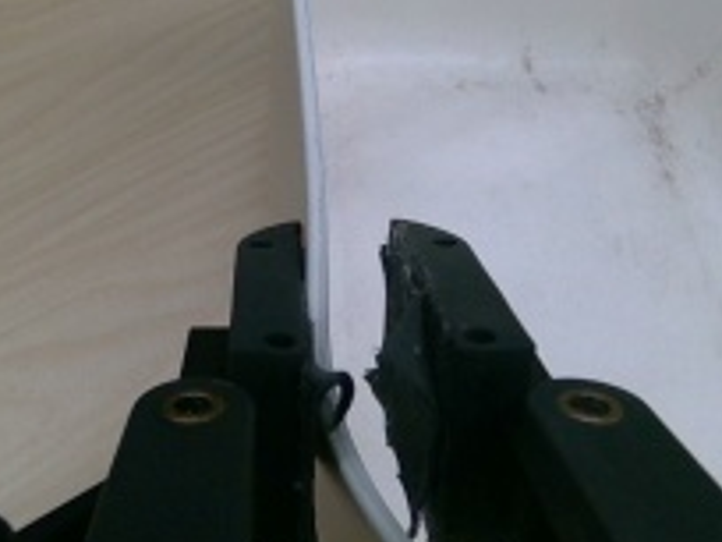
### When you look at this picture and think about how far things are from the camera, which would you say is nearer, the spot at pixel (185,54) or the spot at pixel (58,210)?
the spot at pixel (58,210)

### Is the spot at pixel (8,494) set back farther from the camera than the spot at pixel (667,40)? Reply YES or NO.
NO

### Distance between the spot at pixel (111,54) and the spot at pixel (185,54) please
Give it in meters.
0.031 m

